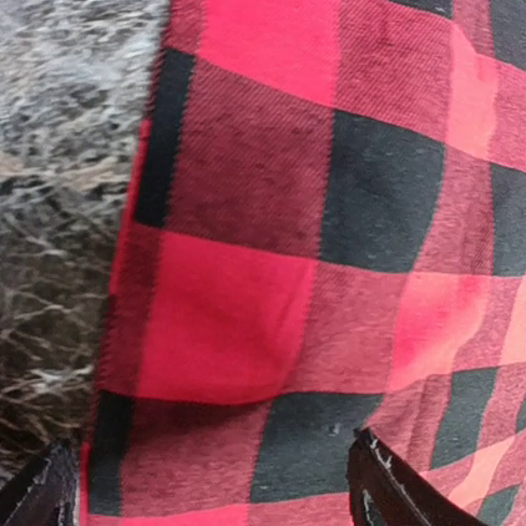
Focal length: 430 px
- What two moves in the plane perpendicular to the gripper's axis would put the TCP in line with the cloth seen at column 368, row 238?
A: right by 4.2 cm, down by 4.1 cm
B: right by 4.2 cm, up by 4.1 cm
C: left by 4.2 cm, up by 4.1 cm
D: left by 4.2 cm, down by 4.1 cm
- B
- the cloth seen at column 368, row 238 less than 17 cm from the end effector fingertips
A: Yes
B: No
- A
